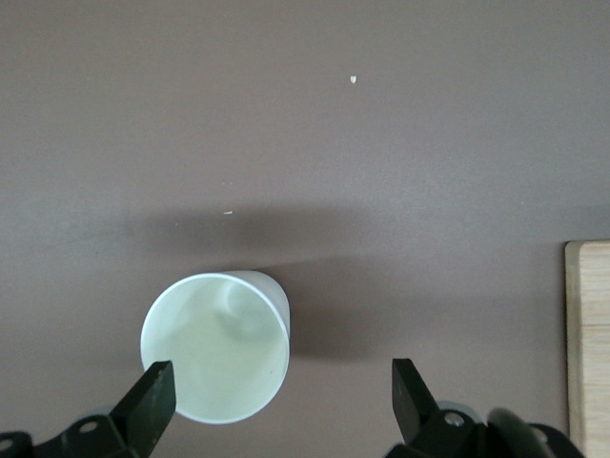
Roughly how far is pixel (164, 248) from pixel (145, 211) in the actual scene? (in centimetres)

The distance is about 3.1cm.

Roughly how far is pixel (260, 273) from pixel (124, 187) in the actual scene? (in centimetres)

The distance is about 11.9cm.

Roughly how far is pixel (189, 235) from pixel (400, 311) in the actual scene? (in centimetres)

The distance is about 15.9cm.

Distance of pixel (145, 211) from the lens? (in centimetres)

It's about 26.8cm away.

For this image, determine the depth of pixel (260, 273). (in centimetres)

I'd say 25.7cm.

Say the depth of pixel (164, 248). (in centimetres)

I'd estimate 26.7cm.

